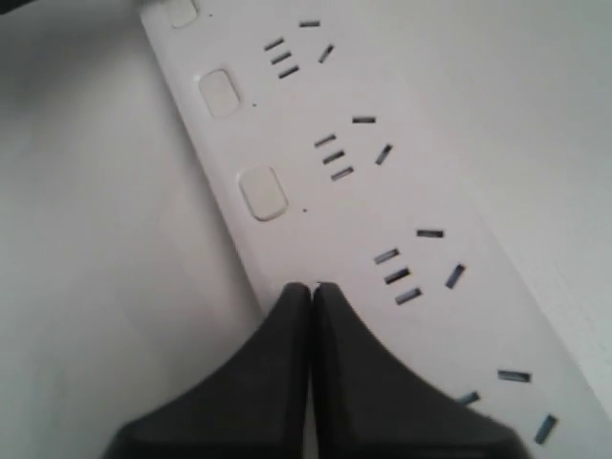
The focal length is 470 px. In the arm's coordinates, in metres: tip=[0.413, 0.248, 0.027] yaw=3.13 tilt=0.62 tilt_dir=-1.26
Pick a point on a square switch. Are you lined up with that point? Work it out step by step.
Square switch: at (263, 191)
Where the gripper would land, going straight down: (335, 336)
Gap right in the image ≈ -0.021 m
Gap up in the image ≈ 0.046 m
Image right, in the arm's axes = (cos(yaw), sin(yaw)) = (cos(3.13), sin(3.13)) = (-1.000, 0.012)
Image up, in the arm's axes = (-sin(yaw), cos(yaw)) = (-0.012, -1.000)
Move = gap right × image right + gap up × image up = -0.021 × (-1.000, 0.012) + 0.046 × (-0.012, -1.000) = (0.020, -0.046) m
Target = tip + move = (0.413, 0.248) + (0.020, -0.046) = (0.433, 0.202) m
Distance to move = √(0.020² + (-0.046)²) = 0.050 m
Lined up (within 0.02 m)? 0.050 ≥ 0.02, so no
